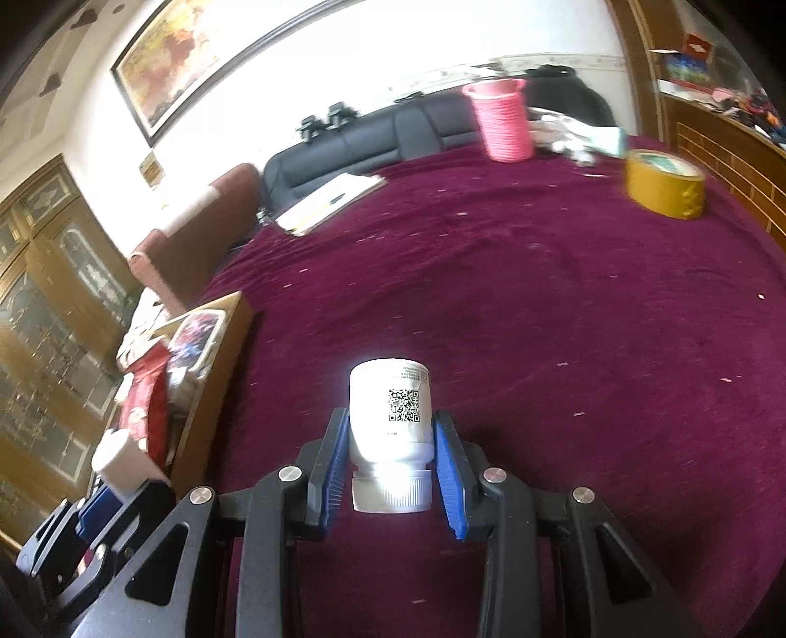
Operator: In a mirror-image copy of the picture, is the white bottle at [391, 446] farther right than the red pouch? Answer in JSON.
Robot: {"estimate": "no"}
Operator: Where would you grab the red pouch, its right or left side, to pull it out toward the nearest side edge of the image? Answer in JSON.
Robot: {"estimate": "left"}
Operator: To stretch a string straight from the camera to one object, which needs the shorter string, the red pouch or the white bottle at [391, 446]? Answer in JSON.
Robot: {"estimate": "the white bottle"}
